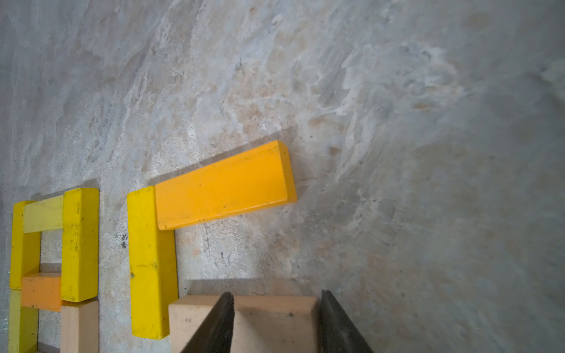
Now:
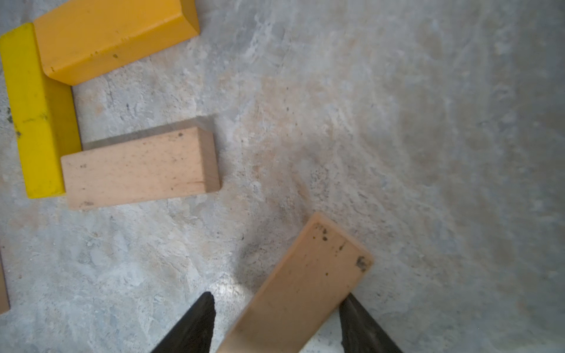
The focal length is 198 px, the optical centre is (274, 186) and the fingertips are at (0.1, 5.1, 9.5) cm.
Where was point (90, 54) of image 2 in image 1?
[198, 220]
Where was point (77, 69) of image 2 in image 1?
[184, 226]
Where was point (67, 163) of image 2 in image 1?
[173, 313]
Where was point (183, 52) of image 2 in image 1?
[278, 214]
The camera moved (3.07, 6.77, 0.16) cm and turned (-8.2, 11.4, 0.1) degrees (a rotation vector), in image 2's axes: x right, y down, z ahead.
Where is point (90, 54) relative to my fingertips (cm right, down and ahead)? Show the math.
Same point in image 1: (198, 220)
Lens distortion: small
With the camera's turn undone = (198, 220) rotated by (8.2, -11.4, -0.1) degrees = (150, 193)
Disparity in y = 193 − 54 = 139 px
Pixels from centre = 193 − 186 = 7 px
Depth = (focal length × move down − pixels from centre × move ahead) ÷ disparity = (198 × 6.77 − 7 × 0.16) ÷ 139 = (1340.46 − 1.12) ÷ 139 = 1339.34 ÷ 139 = 9.6 cm
Right of the camera ≈ -8.9 cm
Down from the camera ≈ -6.0 cm
Offset = (right, down, depth) − fingertips = (-8.9, -6.0, 9.6) − (0.1, 5.1, 9.5) = (-9.0, -11.1, 0.1) cm
Is that point where the fingertips would close? no
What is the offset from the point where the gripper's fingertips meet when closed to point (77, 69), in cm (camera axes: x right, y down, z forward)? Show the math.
Same point in image 1: (184, 226)
Lens distortion: small, but non-square pixels can throw off triangulation
Depth by eye ≈ 11.1 cm
Right of the camera ≈ -11.0 cm
Down from the camera ≈ -6.1 cm
Offset = (right, down, depth) − fingertips = (-11.0, -6.1, 11.1) − (0.1, 5.1, 9.5) = (-11.1, -11.2, 1.6) cm
Is that point where the fingertips would close? no
